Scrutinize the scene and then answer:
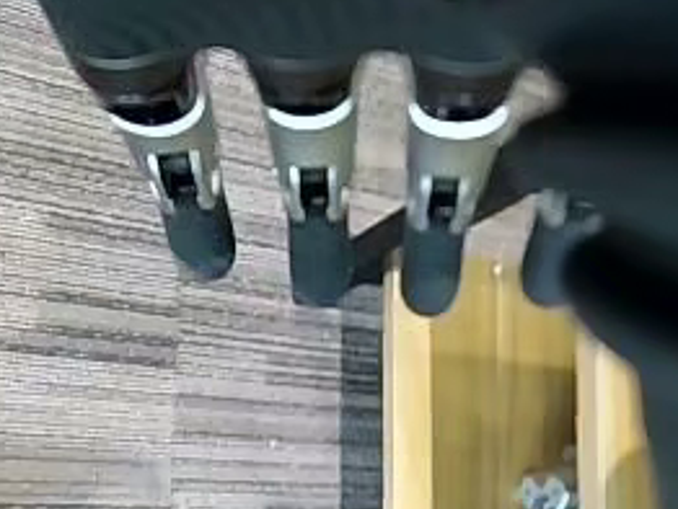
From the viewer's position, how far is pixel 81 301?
554 mm

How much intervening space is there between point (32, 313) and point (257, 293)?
0.482 ft

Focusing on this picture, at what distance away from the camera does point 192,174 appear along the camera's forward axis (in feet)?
0.504

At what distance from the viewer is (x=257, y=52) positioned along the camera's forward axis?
0.290 ft

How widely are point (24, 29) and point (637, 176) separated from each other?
59.7 cm

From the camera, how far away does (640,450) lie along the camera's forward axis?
34.0cm

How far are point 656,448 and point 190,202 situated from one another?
11.8cm

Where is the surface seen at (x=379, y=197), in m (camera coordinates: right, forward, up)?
(0.033, 0.663, 0.043)

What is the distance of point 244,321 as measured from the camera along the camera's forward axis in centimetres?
59.2

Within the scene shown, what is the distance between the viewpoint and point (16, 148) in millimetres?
568

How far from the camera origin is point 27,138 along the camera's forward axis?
572 mm

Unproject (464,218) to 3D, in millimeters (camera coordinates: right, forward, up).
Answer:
(24, 153, 7)

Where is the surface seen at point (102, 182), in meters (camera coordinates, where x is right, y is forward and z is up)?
(-0.154, 0.581, 0.043)

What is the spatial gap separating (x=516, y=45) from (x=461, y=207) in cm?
8.8

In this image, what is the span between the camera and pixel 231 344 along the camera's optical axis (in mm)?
583

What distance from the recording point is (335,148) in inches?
6.07
